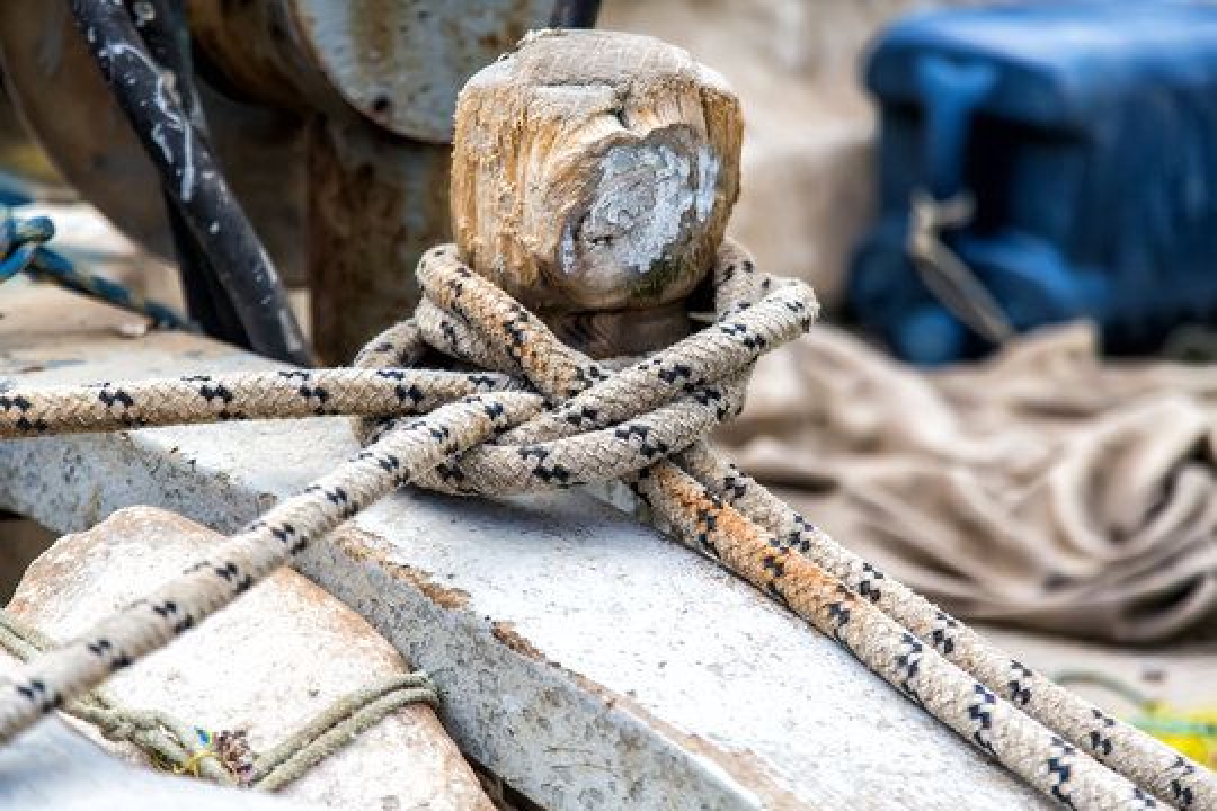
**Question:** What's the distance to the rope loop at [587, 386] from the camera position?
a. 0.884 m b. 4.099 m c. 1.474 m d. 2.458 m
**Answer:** a

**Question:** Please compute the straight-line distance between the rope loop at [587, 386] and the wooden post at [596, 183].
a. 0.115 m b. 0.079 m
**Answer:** b

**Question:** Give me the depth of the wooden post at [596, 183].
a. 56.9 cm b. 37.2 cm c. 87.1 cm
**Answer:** c

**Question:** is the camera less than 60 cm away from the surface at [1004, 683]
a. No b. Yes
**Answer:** a

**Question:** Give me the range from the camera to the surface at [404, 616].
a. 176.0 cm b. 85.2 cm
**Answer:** b

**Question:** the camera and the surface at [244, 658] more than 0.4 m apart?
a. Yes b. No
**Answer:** a

